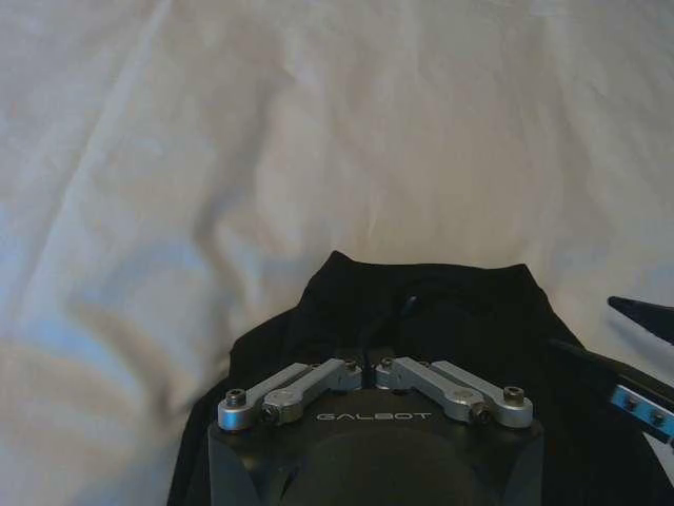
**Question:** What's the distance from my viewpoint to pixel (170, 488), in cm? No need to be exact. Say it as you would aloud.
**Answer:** Eighteen centimetres

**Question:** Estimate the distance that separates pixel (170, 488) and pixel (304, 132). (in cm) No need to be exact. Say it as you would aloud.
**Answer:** Twenty-three centimetres

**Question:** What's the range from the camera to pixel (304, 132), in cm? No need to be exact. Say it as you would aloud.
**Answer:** Thirty centimetres

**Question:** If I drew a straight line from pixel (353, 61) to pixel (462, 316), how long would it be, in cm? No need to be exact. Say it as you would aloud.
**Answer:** Twenty-five centimetres

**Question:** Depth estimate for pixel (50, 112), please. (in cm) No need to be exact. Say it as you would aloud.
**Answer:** Twenty-five centimetres

